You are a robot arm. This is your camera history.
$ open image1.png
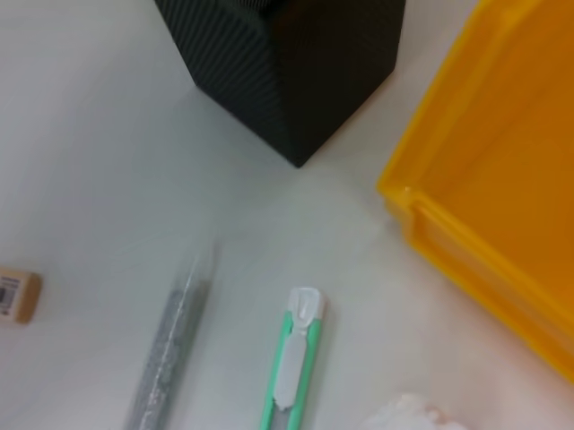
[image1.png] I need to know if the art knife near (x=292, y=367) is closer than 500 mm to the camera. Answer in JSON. {"estimate": true}
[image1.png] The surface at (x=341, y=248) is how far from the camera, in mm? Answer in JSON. {"estimate_mm": 243}
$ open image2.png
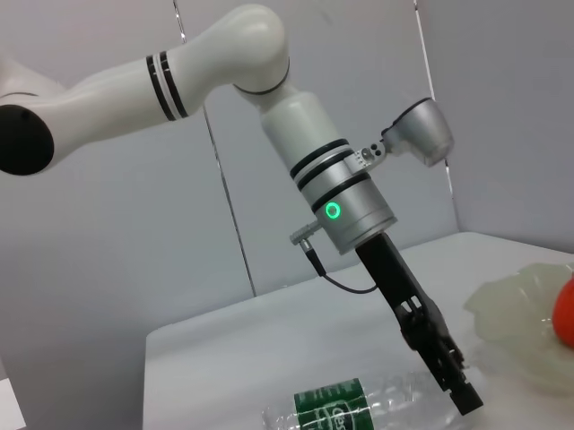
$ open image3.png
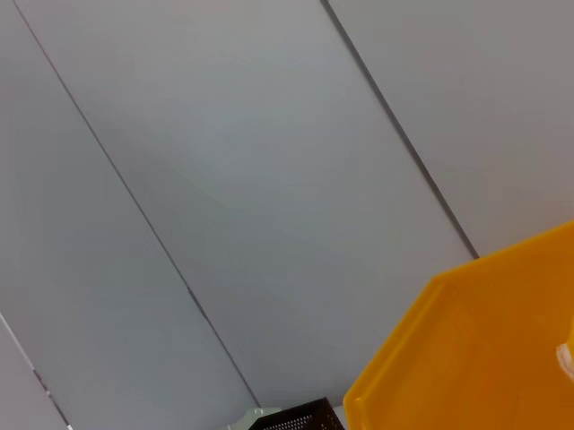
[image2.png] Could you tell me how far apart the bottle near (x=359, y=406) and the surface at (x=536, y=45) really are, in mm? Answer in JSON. {"estimate_mm": 546}
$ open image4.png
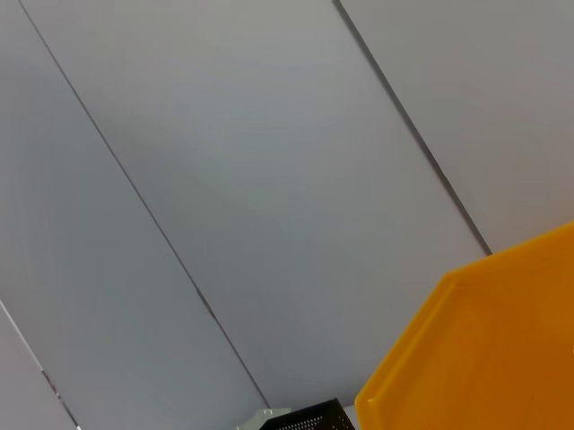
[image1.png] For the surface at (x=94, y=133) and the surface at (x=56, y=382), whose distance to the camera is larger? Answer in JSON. {"estimate": "surface at (x=94, y=133)"}
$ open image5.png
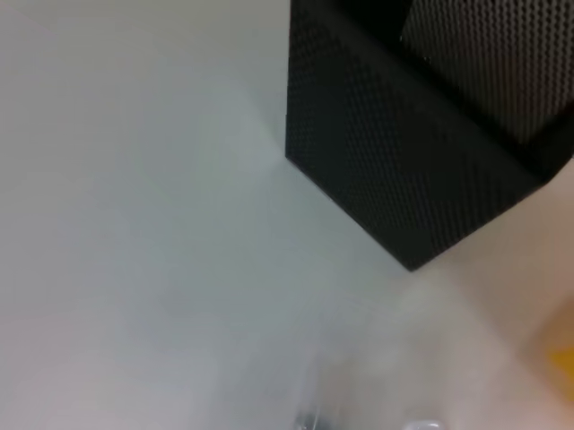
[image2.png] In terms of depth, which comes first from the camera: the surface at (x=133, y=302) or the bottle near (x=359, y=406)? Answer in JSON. {"estimate": "bottle near (x=359, y=406)"}
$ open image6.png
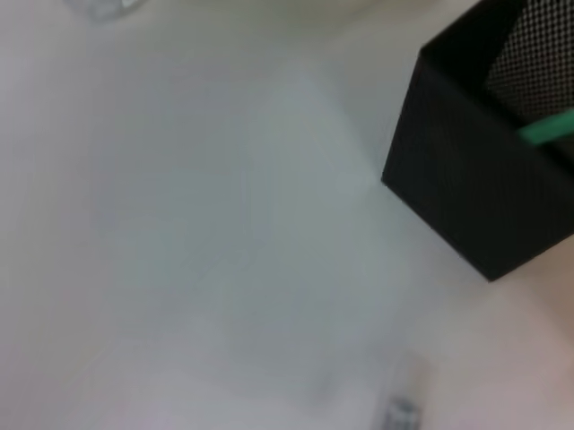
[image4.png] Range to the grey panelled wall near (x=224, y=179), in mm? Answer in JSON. {"estimate_mm": 653}
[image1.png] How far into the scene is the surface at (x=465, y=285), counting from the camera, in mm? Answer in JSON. {"estimate_mm": 211}
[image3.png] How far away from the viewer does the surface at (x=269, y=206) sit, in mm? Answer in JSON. {"estimate_mm": 634}
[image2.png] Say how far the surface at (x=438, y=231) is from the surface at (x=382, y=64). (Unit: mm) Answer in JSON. {"estimate_mm": 324}
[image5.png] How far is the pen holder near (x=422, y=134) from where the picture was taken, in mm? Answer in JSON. {"estimate_mm": 131}
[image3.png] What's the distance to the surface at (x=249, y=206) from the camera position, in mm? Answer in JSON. {"estimate_mm": 649}
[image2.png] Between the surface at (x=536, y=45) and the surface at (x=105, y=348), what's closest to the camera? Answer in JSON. {"estimate": "surface at (x=536, y=45)"}
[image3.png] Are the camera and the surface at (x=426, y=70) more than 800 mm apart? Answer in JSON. {"estimate": false}
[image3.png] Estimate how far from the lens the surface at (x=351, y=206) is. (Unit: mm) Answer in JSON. {"estimate_mm": 579}
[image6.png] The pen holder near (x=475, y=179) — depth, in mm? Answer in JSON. {"estimate_mm": 193}
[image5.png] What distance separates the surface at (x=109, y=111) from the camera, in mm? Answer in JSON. {"estimate_mm": 230}
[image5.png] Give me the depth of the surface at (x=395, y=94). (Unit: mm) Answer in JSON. {"estimate_mm": 127}
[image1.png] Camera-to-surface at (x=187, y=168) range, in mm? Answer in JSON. {"estimate_mm": 262}
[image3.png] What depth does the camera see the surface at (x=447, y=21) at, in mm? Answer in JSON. {"estimate_mm": 467}
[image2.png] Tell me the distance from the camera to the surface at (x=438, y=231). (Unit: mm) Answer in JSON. {"estimate_mm": 1020}
